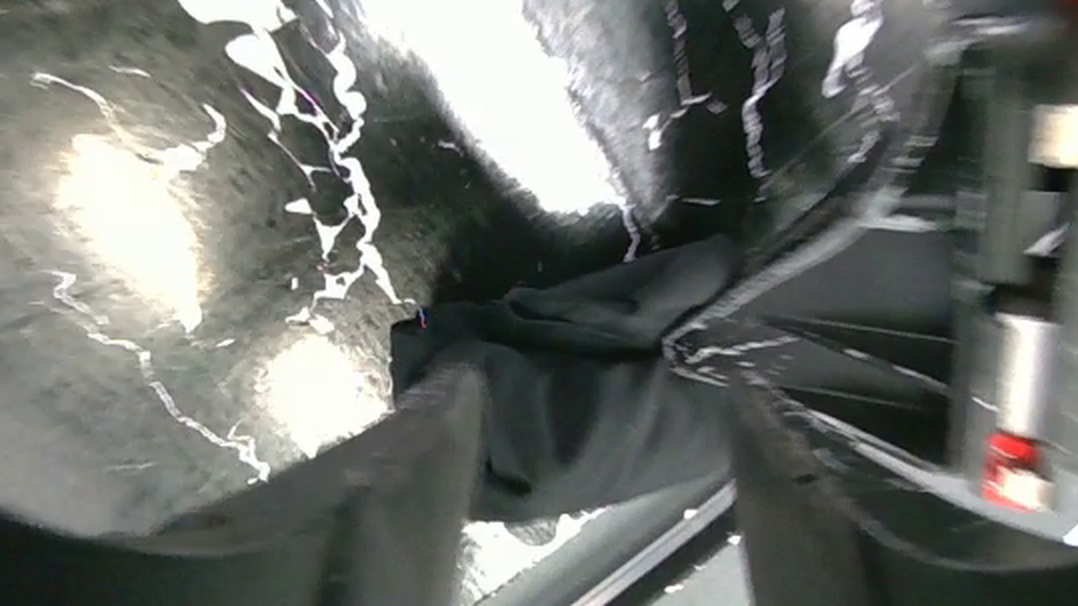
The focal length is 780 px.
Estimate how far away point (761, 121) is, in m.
0.211
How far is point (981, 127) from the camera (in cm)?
12.4
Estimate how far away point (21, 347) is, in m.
0.166
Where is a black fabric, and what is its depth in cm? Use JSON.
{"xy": [593, 425], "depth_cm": 18.5}
